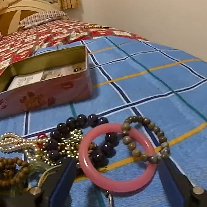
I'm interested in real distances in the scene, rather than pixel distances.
[INFO] distance between the point at (111,44) and the point at (82,19): 223 cm
[INFO] the point at (187,122) depth beyond the point at (11,189): 5 cm
[INFO] the point at (82,19) depth: 225 cm
